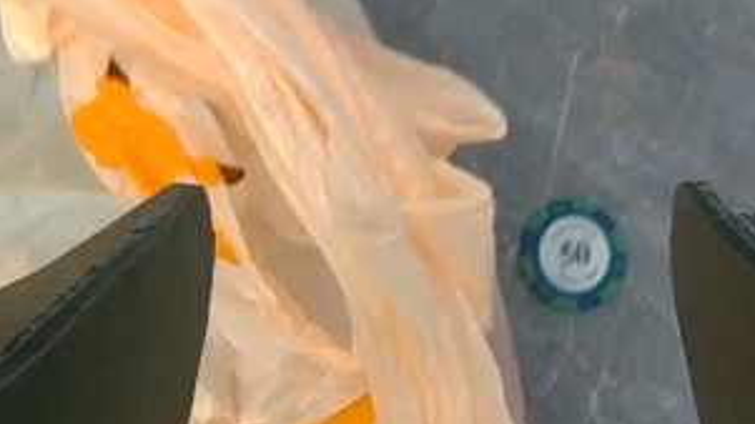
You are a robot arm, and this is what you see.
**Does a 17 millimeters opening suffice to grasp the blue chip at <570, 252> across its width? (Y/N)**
N

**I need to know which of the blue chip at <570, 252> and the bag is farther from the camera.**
The blue chip

